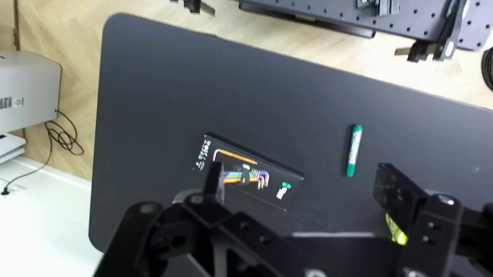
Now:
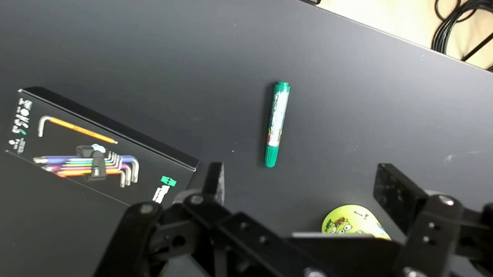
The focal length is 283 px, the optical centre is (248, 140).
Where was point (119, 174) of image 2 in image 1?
[257, 181]
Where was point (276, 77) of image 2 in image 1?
[354, 121]
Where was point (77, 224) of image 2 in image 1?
hidden
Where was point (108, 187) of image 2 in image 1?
[251, 190]
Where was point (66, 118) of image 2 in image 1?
[228, 150]
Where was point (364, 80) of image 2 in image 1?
[411, 121]
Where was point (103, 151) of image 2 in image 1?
[248, 168]
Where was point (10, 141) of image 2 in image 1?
[196, 163]
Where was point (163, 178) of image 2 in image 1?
[283, 183]
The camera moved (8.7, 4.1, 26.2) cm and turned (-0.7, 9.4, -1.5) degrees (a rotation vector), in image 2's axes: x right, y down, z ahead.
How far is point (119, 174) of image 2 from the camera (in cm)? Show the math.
Same point in image 1: (257, 181)
Lens distortion: small
Without the rotation = (257, 181) rotated by (0.7, -9.4, 1.5) degrees = (209, 177)
Shift in x = 209 − 119 = 90 px
Pixels from centre = 209 − 248 = -39 px
Depth = (focal length × move right − pixels from centre × move ahead) ÷ shift = (283 × 8.7 − (-39) × 26.2) ÷ 90 = (2462.1 − (-1021.8)) ÷ 90 = 3483.9 ÷ 90 = 38.7 cm
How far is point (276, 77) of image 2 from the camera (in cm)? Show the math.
Same point in image 1: (354, 121)
Lens distortion: small
Without the rotation = (354, 121) rotated by (0.7, -9.4, 1.5) degrees = (304, 121)
Shift in y = 121 − 77 = 44 px
Pixels from centre = 121 − 140 = -19 px
Depth = (focal length × move down − pixels from centre × move ahead) ÷ shift = (283 × 4.1 − (-19) × 26.2) ÷ 44 = (1160.3 − (-497.8)) ÷ 44 = 1658.1 ÷ 44 = 37.7 cm
